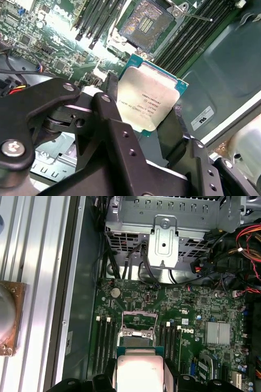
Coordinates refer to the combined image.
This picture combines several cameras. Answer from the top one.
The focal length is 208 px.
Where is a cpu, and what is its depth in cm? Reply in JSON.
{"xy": [150, 96], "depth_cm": 14.6}
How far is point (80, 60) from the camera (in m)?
0.31
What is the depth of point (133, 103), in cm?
14.8
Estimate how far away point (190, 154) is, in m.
0.11
